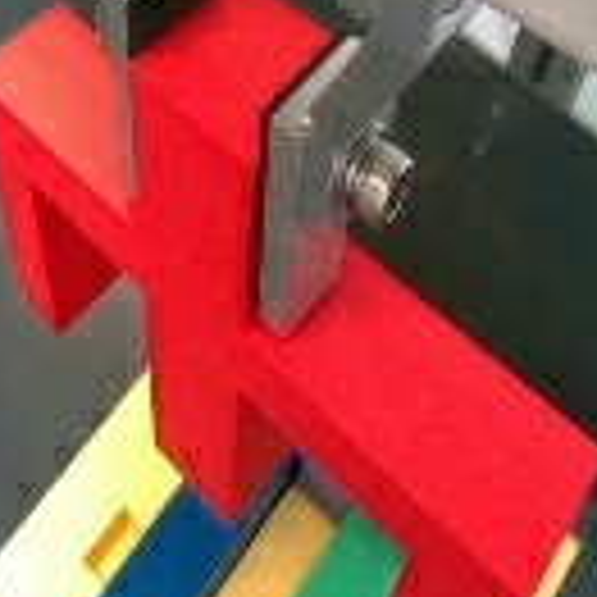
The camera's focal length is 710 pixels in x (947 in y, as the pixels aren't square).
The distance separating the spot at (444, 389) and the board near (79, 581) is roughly 274 millimeters.
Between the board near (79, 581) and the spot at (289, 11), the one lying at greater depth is the board near (79, 581).
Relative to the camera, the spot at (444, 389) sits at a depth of 146 millimeters.
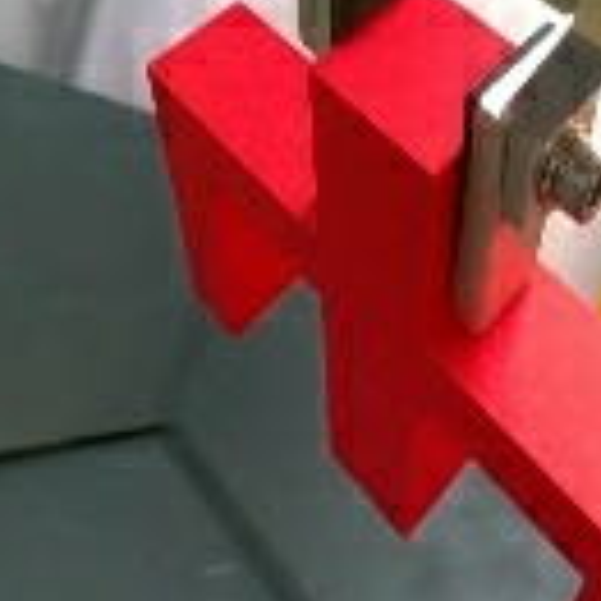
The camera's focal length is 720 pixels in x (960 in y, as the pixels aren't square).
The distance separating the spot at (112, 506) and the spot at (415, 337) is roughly 424 millimeters.
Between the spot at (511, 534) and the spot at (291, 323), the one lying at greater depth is the spot at (291, 323).
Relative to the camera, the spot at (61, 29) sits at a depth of 829 millimeters.
